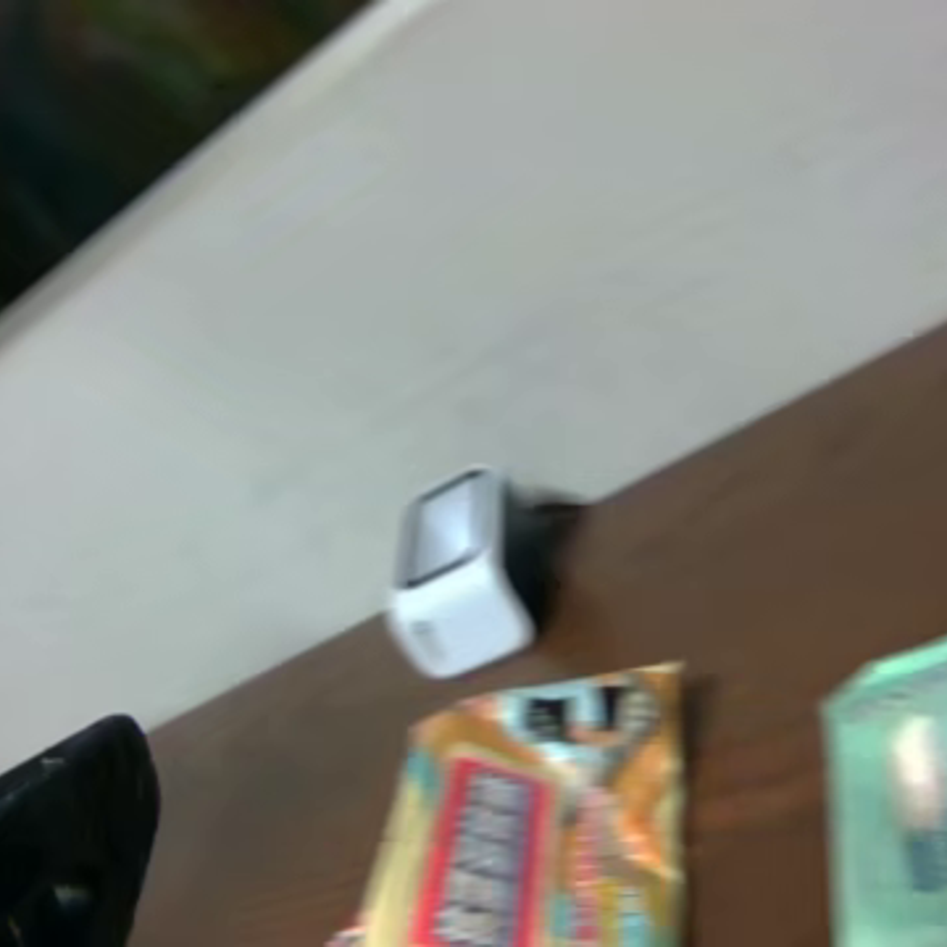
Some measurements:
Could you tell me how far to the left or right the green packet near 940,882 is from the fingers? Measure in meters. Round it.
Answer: 0.10 meters to the right
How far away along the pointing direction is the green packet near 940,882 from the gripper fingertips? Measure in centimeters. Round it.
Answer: about 10 centimeters
